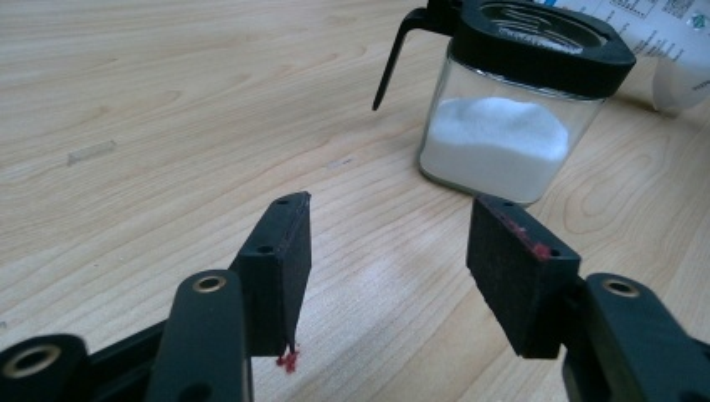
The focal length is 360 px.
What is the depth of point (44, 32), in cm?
26.6
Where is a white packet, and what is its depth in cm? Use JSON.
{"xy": [662, 27], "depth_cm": 26.4}
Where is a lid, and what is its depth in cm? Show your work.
Location: (541, 46)
Endpoints: (458, 28), (632, 65)
Size in the image = √((632 − 458)² + (65 − 28)²) = 178 px
True size ≈ 6.8 cm
Depth = focal length × true size / size in the image = 360 × 6.8 / 178 = 13.8 cm
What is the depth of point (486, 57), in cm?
14.8
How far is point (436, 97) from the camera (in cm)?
18.3
